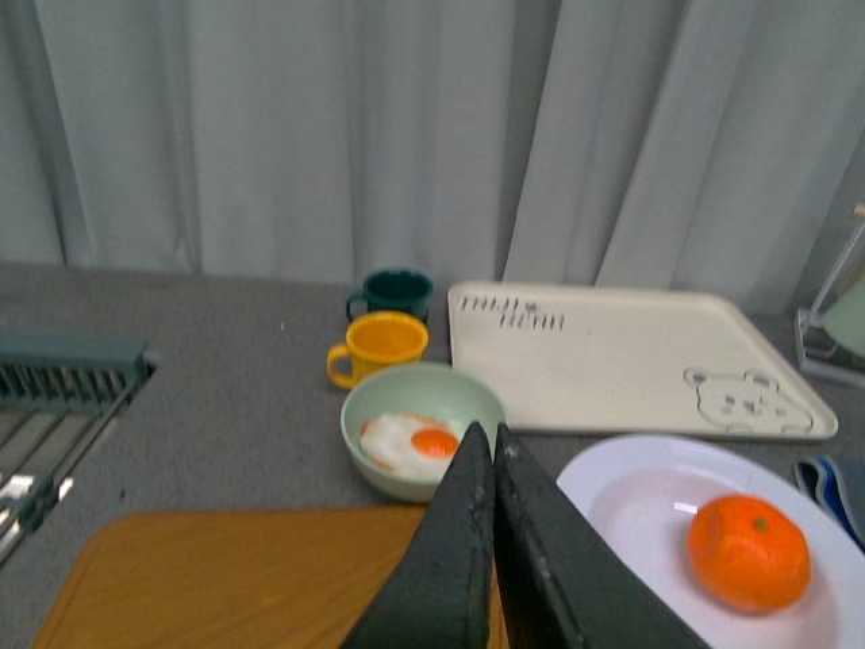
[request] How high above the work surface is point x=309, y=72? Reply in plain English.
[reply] Relative to the work surface, the height of point x=309, y=72 is 0.264 metres.
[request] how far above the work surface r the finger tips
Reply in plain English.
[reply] The fingertips are 0.273 metres off the work surface.
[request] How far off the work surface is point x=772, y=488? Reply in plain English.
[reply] Relative to the work surface, the height of point x=772, y=488 is 0.030 metres.
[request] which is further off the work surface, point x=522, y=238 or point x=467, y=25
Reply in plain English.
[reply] The one that's higher is point x=467, y=25.
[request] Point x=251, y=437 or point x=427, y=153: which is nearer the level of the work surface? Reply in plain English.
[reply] The one that's lower is point x=251, y=437.
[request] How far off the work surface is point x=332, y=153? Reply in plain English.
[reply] Relative to the work surface, the height of point x=332, y=153 is 0.178 metres.
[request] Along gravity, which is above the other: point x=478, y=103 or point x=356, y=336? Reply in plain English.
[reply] Of point x=478, y=103 and point x=356, y=336, point x=478, y=103 is higher.
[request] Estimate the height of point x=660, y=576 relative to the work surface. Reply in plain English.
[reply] Relative to the work surface, the height of point x=660, y=576 is 0.000 metres.
